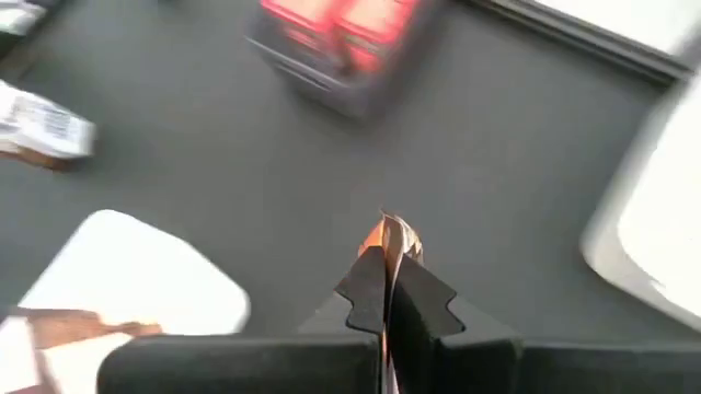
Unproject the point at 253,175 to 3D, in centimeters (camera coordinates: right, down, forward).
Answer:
(-10.5, -2.5, 37.7)

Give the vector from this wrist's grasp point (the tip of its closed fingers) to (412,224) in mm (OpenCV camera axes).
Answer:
(47, 6, 227)

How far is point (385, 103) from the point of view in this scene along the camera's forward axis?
373 millimetres

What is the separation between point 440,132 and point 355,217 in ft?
0.40

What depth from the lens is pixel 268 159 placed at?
0.38 m

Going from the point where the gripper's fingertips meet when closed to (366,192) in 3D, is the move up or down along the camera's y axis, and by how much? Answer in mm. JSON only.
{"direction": "up", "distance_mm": 25}

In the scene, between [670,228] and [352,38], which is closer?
[670,228]

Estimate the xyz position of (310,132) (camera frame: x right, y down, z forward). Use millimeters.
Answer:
(-45, -71, 380)

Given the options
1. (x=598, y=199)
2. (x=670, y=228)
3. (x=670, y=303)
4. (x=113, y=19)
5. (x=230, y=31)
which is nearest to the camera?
(x=670, y=228)

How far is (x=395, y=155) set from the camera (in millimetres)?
357

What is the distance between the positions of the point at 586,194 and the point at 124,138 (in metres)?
0.50

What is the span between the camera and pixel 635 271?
23.5 cm

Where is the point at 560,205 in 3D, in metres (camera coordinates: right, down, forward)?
(0.188, 0.006, 0.318)

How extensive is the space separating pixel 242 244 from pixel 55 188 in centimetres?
25.5

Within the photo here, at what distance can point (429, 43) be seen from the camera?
0.38 m

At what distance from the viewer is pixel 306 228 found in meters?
0.35

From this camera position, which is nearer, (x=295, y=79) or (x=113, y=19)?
(x=295, y=79)

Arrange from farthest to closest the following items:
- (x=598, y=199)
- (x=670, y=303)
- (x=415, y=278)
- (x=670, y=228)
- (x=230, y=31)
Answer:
(x=230, y=31) → (x=598, y=199) → (x=670, y=303) → (x=670, y=228) → (x=415, y=278)

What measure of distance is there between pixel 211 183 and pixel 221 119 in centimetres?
7.6

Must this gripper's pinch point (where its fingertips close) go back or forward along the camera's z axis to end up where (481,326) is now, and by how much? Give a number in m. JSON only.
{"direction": "back", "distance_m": 0.049}

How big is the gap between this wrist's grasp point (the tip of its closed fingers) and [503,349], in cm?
6.9

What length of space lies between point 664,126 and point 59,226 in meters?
0.63

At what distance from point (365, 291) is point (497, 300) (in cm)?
27.2

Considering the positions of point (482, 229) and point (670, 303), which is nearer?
point (670, 303)

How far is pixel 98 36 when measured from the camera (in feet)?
1.55

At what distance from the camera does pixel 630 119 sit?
1.074ft

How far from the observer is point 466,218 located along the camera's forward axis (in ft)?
1.08
